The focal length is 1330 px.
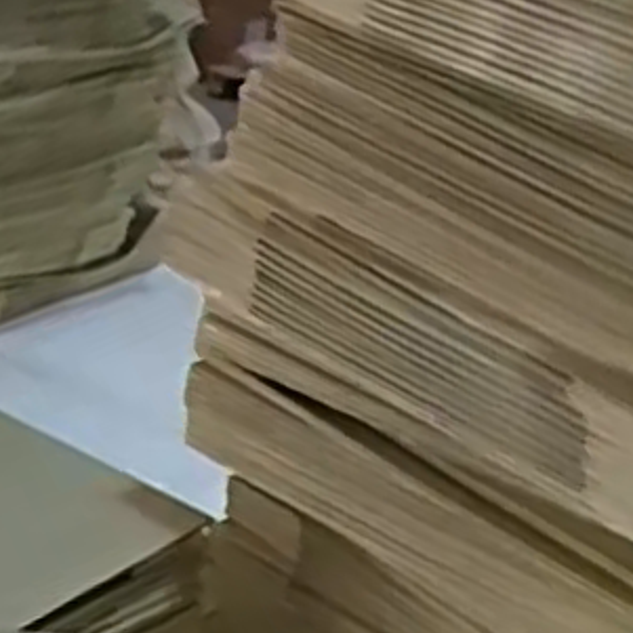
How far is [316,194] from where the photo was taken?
63.0 centimetres

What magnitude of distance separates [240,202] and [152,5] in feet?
1.972

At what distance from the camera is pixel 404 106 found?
58.9 cm

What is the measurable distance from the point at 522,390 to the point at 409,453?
3.75 inches

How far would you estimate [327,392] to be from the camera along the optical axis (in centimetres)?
64.2

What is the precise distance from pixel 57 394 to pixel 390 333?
1.849 feet

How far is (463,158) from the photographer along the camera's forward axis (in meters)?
0.586

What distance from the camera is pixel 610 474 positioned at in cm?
51.3

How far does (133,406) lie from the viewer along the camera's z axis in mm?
1108

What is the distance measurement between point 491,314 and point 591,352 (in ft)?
0.161

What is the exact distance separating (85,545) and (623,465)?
0.932 ft

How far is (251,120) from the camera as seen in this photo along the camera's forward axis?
65.1 cm

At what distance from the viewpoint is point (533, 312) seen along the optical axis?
1.886 ft

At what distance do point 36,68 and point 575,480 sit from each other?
0.701m

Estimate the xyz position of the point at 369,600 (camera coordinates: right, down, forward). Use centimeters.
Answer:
(2.7, 14.7, 68.4)

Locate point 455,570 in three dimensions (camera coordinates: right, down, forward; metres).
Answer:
(0.067, 0.122, 0.638)

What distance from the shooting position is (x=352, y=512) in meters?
0.668

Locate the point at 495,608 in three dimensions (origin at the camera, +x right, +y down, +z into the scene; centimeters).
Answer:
(8.4, 13.8, 62.5)
